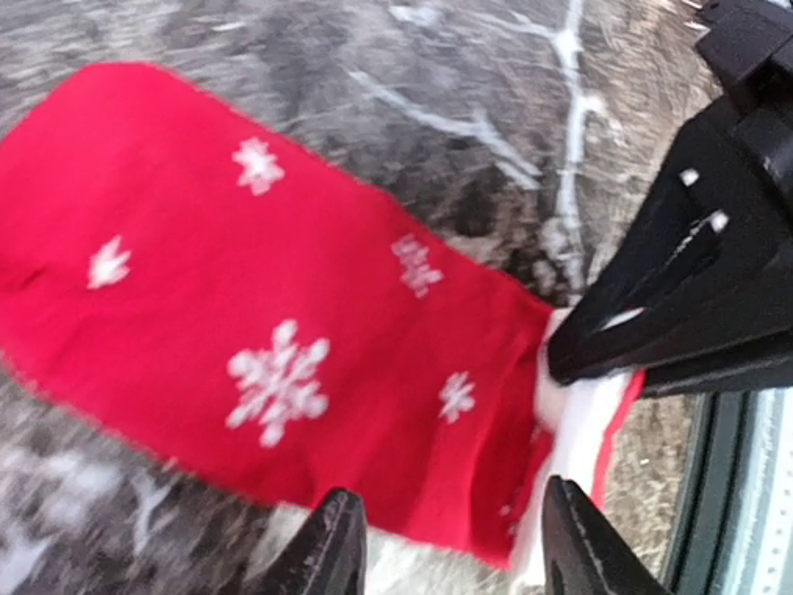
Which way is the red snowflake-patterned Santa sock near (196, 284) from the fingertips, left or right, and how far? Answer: Left 0.054 meters
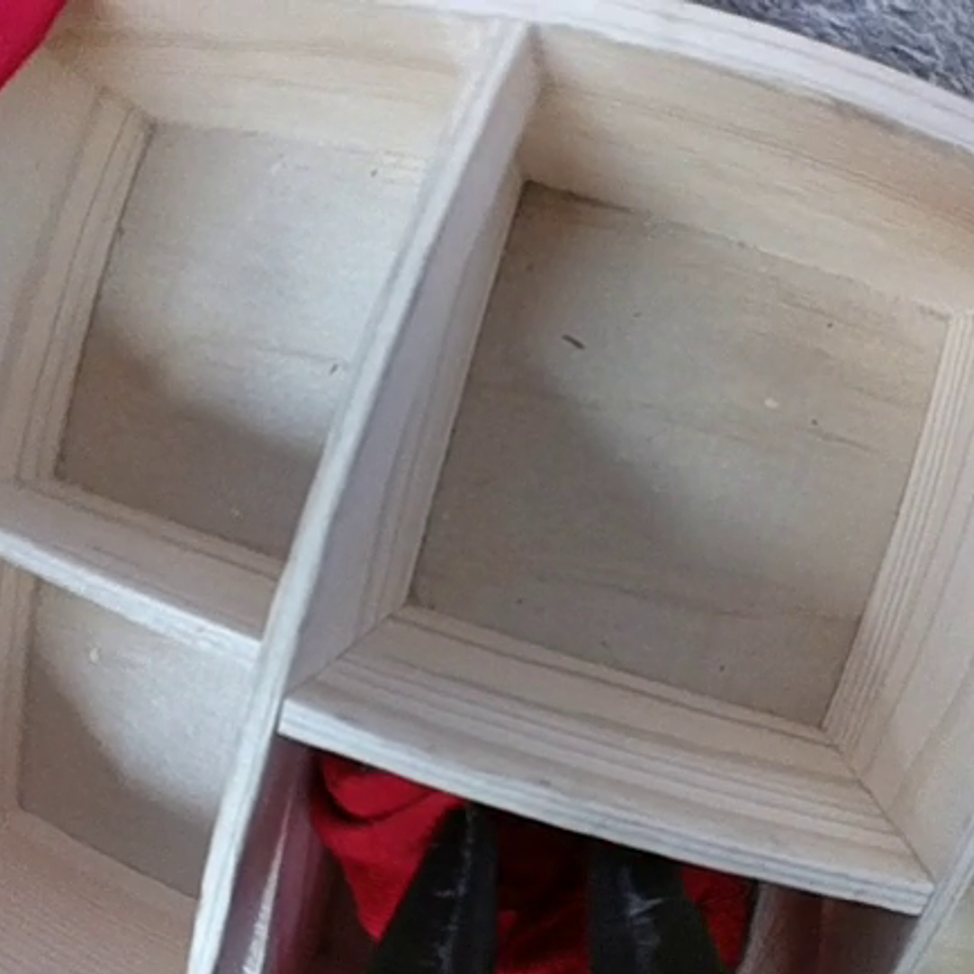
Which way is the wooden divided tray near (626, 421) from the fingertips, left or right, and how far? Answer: Right 0.012 meters
